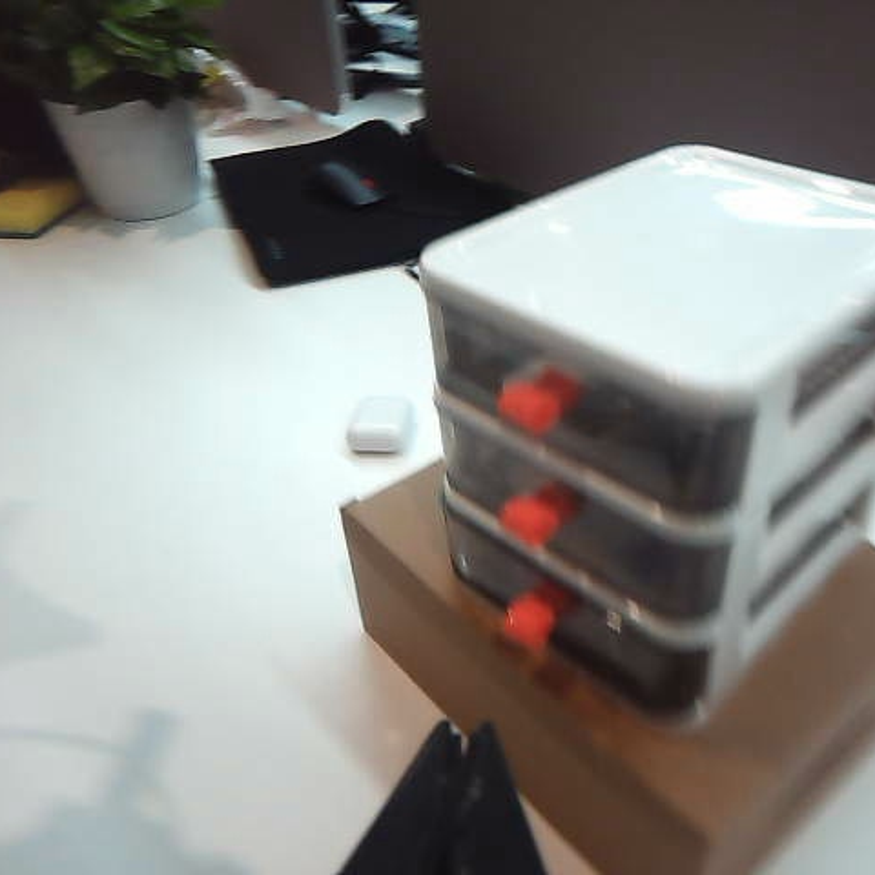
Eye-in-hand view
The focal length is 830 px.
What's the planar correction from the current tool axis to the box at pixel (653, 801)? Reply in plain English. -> To point right at the box at pixel (653, 801), I need to shift 45 mm to the right and 181 mm down.
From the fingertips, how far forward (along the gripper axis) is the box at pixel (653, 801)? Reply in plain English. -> The forward distance from the fingertips along the gripper's pointing direction to the box at pixel (653, 801) is 121 mm.
